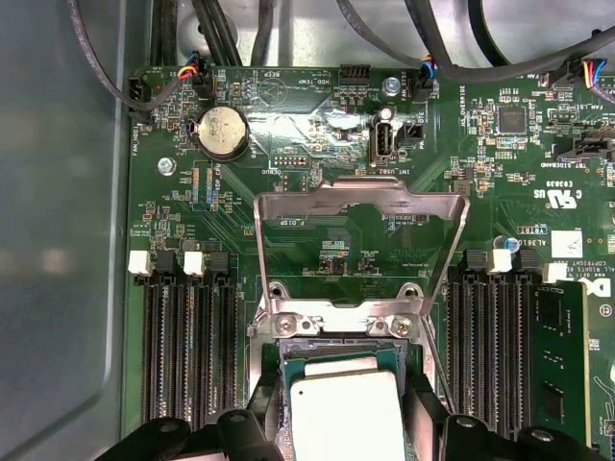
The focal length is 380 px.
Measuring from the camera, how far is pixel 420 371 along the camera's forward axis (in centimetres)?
15.3

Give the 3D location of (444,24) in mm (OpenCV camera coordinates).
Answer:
(65, -101, 178)

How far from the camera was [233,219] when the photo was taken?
159mm

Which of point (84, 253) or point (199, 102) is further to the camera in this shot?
point (199, 102)

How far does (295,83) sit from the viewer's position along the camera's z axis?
0.162m

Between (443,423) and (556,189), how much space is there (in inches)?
4.45

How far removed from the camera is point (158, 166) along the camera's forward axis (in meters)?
0.160

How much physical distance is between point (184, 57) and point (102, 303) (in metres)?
0.118

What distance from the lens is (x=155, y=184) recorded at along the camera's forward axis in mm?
160

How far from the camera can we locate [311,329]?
0.151 m

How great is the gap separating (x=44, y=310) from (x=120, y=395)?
59mm

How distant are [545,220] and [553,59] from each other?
6.6cm

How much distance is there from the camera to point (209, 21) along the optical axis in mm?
172

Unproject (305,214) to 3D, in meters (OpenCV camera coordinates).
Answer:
(0.000, -0.010, 0.157)

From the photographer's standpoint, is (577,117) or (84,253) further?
(577,117)

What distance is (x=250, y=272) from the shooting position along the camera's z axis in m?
0.158

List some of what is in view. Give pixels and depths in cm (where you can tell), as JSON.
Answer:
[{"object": "coin battery", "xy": [222, 131], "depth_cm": 15.6}, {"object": "cpu cover", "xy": [360, 199]}]
